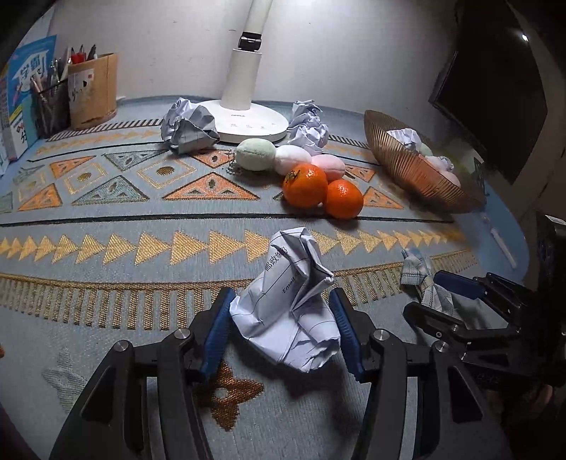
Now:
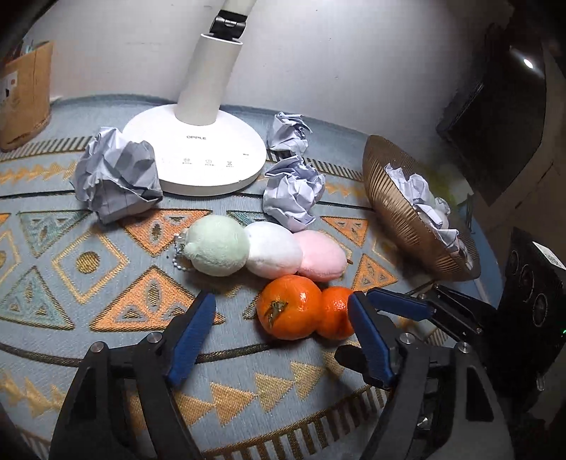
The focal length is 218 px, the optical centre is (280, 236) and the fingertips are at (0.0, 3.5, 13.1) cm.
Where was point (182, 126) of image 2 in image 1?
[226, 110]
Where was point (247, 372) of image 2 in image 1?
[273, 228]
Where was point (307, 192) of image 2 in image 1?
[315, 133]
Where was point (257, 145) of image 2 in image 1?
[281, 119]
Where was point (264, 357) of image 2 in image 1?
[287, 222]
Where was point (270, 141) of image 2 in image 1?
[291, 119]
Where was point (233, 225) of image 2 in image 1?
[266, 140]
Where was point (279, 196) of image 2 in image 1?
[296, 138]
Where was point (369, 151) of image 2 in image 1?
[367, 120]
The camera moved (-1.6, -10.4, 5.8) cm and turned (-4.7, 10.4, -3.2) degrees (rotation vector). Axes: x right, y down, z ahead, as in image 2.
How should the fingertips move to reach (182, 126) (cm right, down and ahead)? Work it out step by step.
In image 1: (226, 110)
Lens distortion: too large to triangulate
Depth by eye ~ 19.2 cm
Right of the camera ~ -10.4 cm
Down from the camera ~ -11.7 cm
From the fingertips = (right, down, depth) - fingertips = (-10.4, -11.7, 19.2) - (0.0, 3.5, 13.1) = (-10.4, -15.2, 6.1) cm
Would closing now pinch that exact spot? no
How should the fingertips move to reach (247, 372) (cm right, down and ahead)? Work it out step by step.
In image 1: (273, 228)
Lens distortion: too large to triangulate
Depth by eye ~ 11.2 cm
Right of the camera ~ -2.0 cm
Down from the camera ~ 8.2 cm
From the fingertips = (right, down, depth) - fingertips = (-2.0, 8.2, 11.2) - (0.0, 3.5, 13.1) = (-2.0, 4.7, -1.9) cm
Would closing now pinch that exact spot? no
